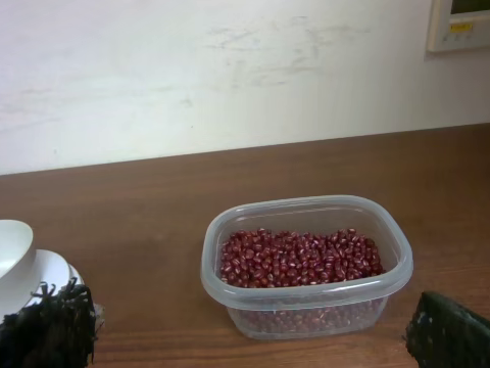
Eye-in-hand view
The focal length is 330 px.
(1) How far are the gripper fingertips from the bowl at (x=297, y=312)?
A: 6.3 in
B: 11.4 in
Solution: A
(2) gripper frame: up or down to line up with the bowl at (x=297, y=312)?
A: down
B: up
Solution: A
